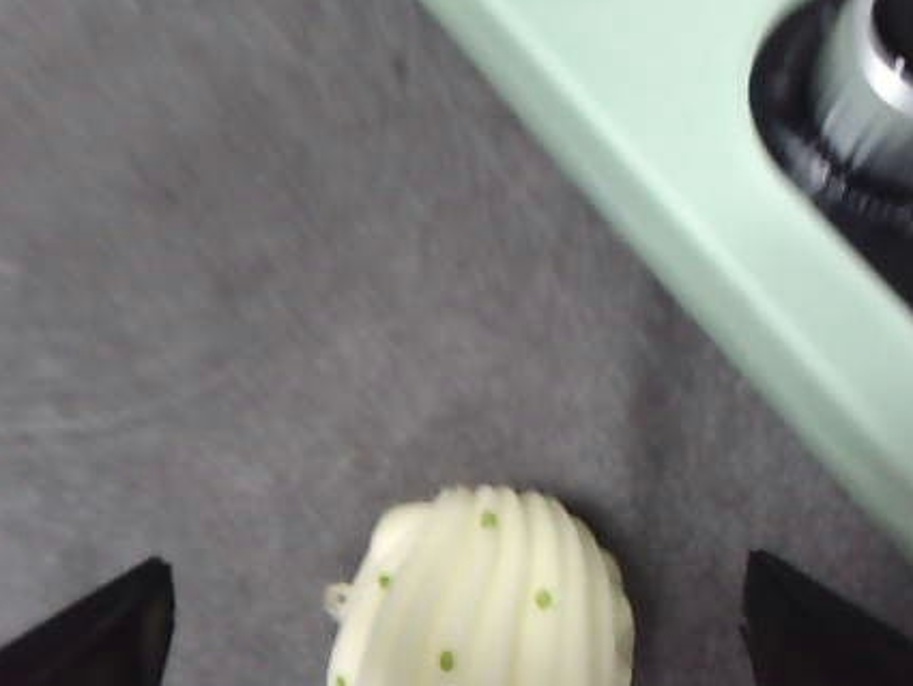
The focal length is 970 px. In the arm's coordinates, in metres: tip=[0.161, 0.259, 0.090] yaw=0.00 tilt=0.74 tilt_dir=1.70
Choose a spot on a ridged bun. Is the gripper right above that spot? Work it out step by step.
Ridged bun: pixel (484, 652)
Where the gripper would land: (489, 620)
Offset right in the picture ≈ -0.001 m
Offset up in the picture ≈ -0.005 m
Picture right, in the arm's axes = (cos(yaw), sin(yaw)) = (cos(0.00), sin(0.00)) = (1.000, 0.000)
Picture up, in the arm's axes = (-sin(yaw), cos(yaw)) = (0.000, 1.000)
Move = offset right × picture right + offset up × picture up = -0.001 × (1.000, 0.000) + (-0.005) × (0.000, 1.000) = (-0.001, -0.005) m
New position = tip + move = (0.161, 0.259) + (-0.001, -0.005) = (0.160, 0.254) m
Distance to move = √((-0.001)² + (-0.005)²) = 0.005 m
Lined up (within 0.02 m)? 0.005 < 0.02, so yes
